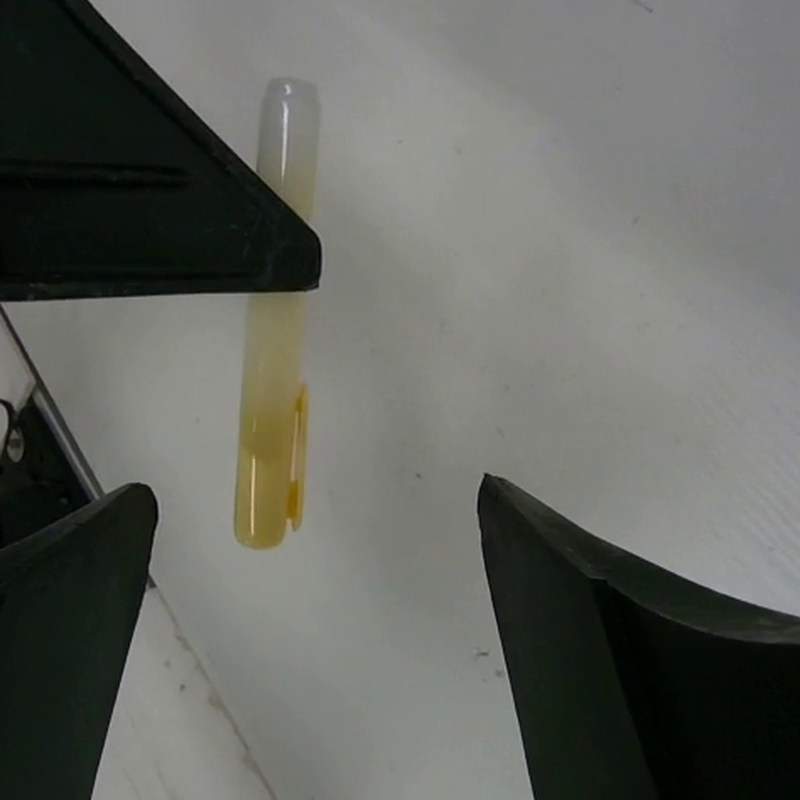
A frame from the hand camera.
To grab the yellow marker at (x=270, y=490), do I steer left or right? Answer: left
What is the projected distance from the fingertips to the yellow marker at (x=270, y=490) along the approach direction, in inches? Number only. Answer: 0.6
